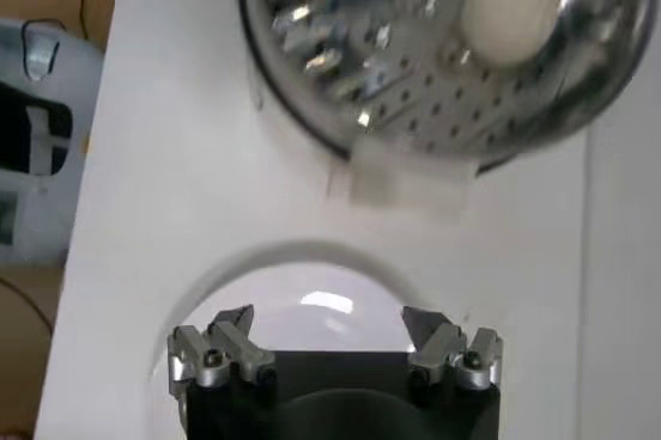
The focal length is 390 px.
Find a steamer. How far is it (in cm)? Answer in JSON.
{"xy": [402, 109], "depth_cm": 31.3}
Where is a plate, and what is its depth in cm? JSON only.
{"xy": [319, 288], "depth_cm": 41.8}
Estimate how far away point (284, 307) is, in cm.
41.8
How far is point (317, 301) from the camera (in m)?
0.42
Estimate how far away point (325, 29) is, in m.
0.31
